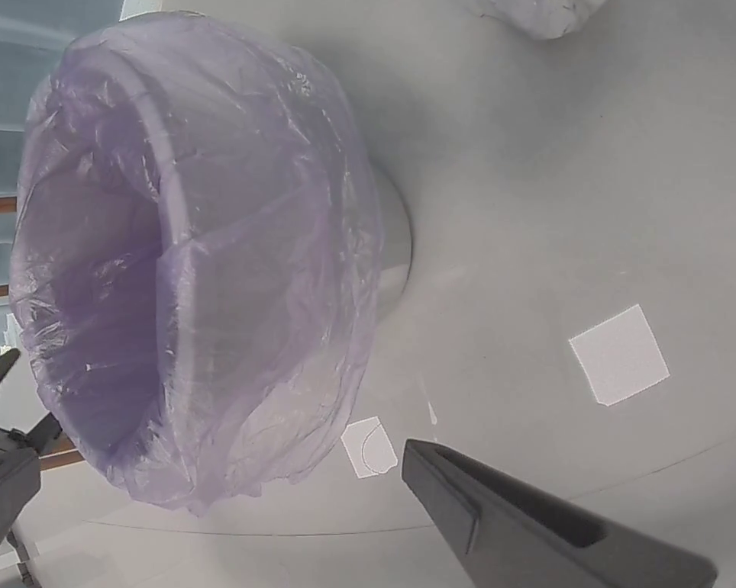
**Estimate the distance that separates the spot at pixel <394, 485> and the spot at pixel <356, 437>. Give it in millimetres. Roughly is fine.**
about 58mm

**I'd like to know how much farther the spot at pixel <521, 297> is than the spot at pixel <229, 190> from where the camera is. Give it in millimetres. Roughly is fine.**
about 187mm

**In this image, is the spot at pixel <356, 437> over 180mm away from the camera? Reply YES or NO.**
YES

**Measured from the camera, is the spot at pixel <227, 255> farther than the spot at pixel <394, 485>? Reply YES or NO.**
NO

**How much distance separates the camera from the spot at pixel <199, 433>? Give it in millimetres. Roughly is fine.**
about 117mm

